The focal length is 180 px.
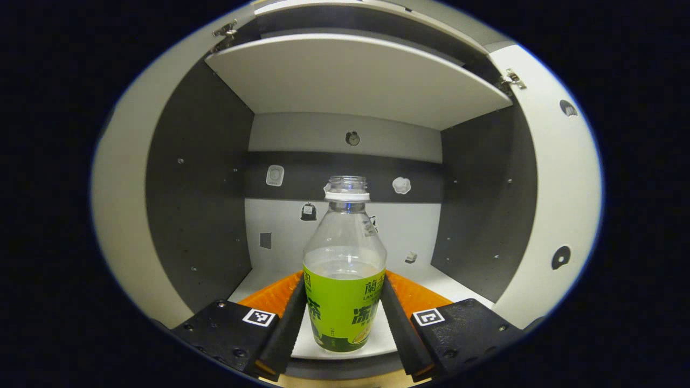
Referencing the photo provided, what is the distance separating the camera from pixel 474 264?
24.9 centimetres

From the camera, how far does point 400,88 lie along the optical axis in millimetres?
224

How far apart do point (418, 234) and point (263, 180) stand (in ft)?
1.289

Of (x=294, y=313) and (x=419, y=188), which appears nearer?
(x=294, y=313)

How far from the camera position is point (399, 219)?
0.384 meters

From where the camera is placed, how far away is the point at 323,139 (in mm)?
356

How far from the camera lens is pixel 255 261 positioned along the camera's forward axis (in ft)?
1.155

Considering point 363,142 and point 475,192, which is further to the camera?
point 363,142

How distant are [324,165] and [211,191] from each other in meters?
0.231

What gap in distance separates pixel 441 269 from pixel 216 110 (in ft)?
1.985

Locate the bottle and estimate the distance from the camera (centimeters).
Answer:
(344, 269), 9.5 centimeters

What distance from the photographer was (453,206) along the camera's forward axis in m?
0.350

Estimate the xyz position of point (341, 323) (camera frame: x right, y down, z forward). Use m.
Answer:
(-0.002, 0.105, 0.094)

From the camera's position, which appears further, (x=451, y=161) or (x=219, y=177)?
(x=451, y=161)

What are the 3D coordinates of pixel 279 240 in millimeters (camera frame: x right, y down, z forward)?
(-145, 112, 355)

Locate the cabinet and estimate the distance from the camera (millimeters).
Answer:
(345,81), 220 millimeters

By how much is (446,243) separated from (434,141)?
29.8cm

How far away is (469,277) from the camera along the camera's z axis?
9.88 inches

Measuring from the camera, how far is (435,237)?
0.403 m
